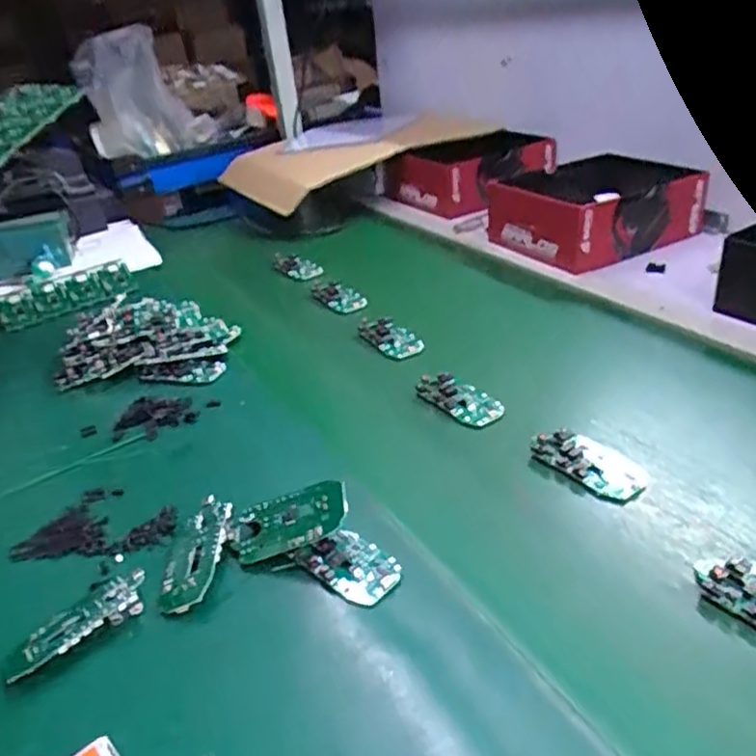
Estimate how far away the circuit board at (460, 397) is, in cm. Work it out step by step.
Edges: (421, 376), (498, 420)
True span ≈ 8.6 cm
Apparent span = √((498 - 421)² + (420 - 376)²) = 89 px
Focal length ≈ 670 px
Depth = focal length × true span / apparent span = 670 × 8.6 / 89 = 64.7 cm
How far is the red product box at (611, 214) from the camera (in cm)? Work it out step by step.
Edges: (488, 239), (707, 186)
True span ≈ 32.2 cm
Apparent span = √((707 - 488)² + (239 - 186)²) = 225 px
Depth = focal length × true span / apparent span = 670 × 32.2 / 225 = 95.9 cm
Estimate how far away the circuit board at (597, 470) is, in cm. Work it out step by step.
Edges: (538, 434), (640, 494)
True span ≈ 9.6 cm
Apparent span = √((640 - 538)² + (494 - 434)²) = 118 px
Depth = focal length × true span / apparent span = 670 × 9.6 / 118 = 54.5 cm
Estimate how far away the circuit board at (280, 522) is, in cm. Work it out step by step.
Edges: (228, 544), (347, 502)
True span ≈ 9.2 cm
Apparent span = √((347 - 228)² + (544 - 502)²) = 126 px
Depth = focal length × true span / apparent span = 670 × 9.2 / 126 = 48.9 cm
